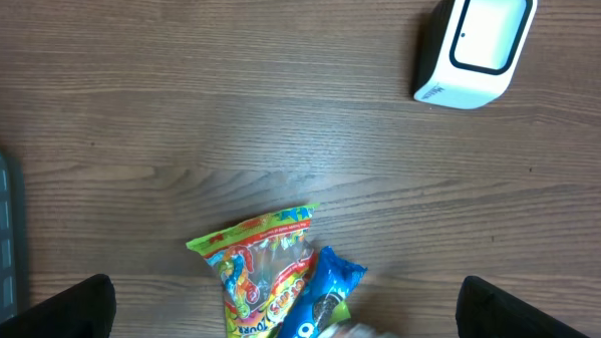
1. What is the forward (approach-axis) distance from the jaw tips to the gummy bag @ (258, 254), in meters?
0.191 m ahead.
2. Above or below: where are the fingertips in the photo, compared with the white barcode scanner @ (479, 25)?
In the photo, the fingertips are below the white barcode scanner @ (479, 25).
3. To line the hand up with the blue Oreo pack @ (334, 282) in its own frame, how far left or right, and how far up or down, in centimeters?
It's 5.5 cm right and 17.3 cm down in the gripper's frame.
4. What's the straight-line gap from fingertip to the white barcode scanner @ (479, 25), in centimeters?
The gap is 37.5 cm.
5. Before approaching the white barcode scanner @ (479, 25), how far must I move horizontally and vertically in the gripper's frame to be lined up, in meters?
Go 0.207 m right and 0.068 m up.
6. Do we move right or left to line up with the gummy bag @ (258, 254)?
Left.
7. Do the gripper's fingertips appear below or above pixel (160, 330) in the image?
The gripper's fingertips appear above pixel (160, 330) in the image.
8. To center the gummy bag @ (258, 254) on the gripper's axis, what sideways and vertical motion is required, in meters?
In the gripper frame, pointing the fingers straight at the gummy bag @ (258, 254) calls for a shift of 0.023 m left and 0.141 m down.
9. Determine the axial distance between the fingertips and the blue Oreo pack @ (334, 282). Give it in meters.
Looks like 0.185 m.
